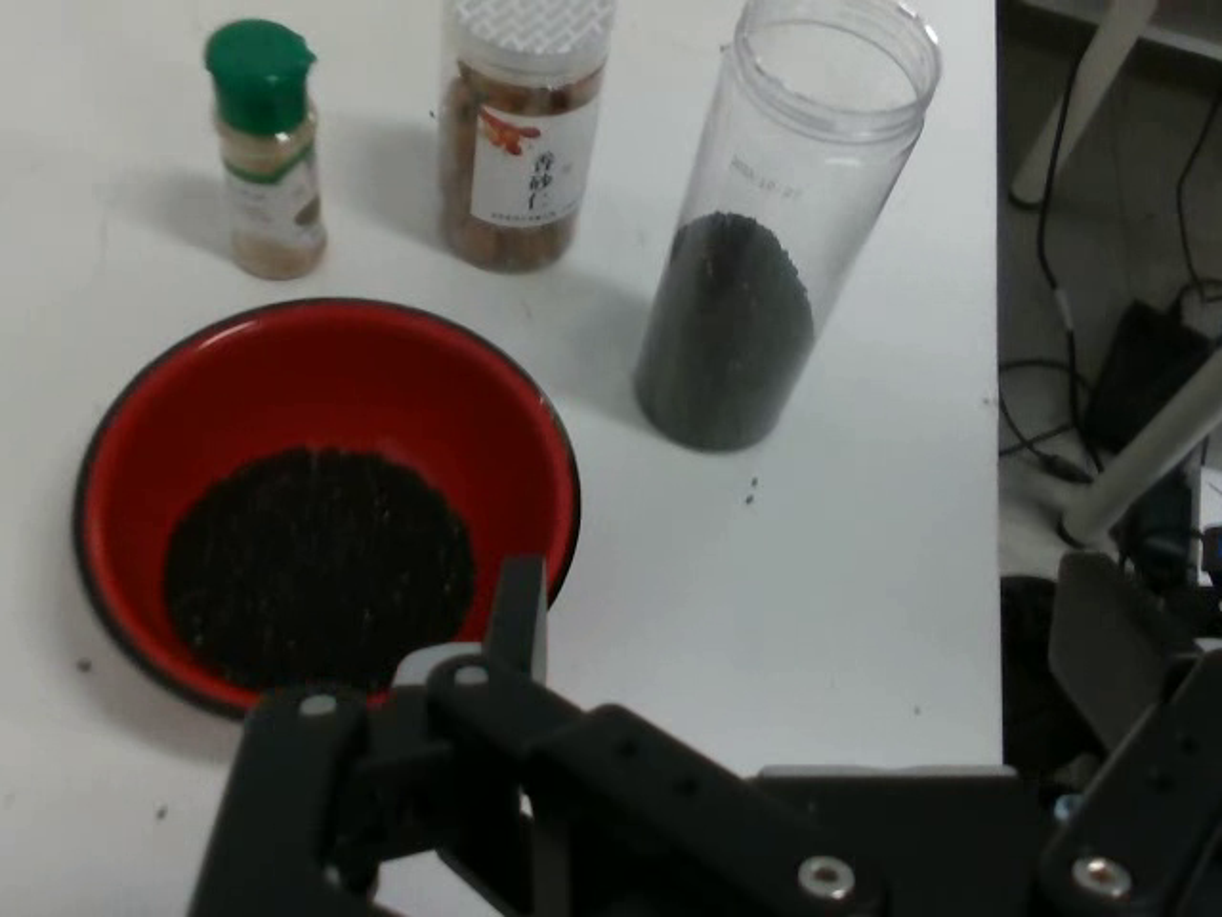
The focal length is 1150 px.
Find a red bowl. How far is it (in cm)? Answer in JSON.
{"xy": [457, 411], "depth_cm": 41.8}
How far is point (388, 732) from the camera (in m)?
0.132
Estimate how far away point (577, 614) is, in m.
0.422
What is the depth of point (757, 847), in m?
0.097
